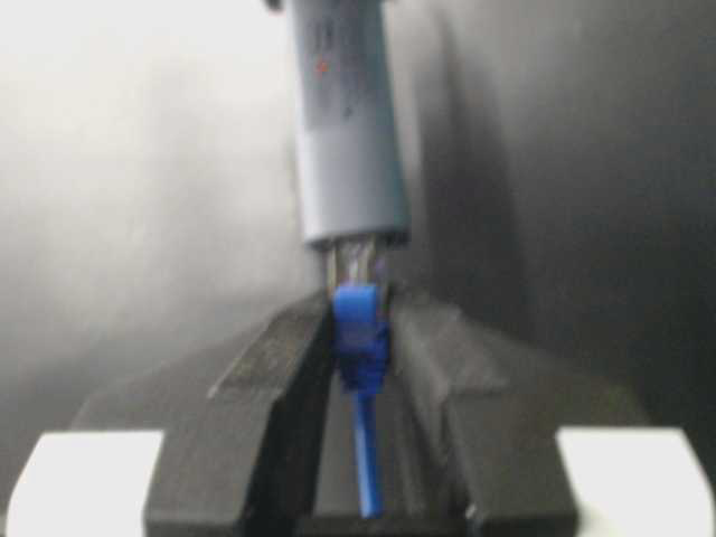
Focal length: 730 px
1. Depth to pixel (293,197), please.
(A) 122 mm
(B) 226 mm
(B)
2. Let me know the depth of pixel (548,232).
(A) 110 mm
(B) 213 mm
(B)
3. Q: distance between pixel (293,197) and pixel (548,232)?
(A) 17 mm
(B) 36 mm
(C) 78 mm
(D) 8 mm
(C)
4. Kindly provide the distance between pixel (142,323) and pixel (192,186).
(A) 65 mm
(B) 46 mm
(B)
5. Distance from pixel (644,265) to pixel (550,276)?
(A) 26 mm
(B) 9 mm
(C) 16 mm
(A)
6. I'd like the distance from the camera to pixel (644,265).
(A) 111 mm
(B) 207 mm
(B)
